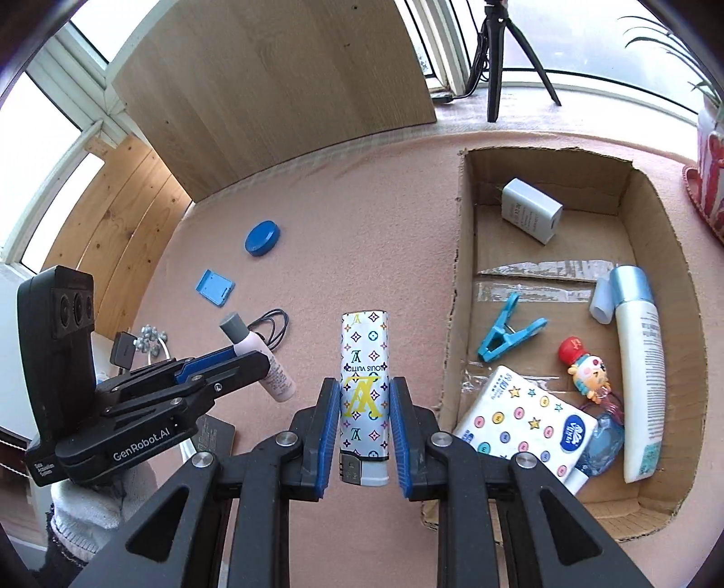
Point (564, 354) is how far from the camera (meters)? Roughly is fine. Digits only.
0.14
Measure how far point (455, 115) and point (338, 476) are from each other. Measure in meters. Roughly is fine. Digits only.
0.46
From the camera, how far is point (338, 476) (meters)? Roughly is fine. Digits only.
0.18
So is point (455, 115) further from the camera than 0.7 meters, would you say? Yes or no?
no
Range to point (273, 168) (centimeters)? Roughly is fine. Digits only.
43
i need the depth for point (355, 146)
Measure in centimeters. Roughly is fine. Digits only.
36
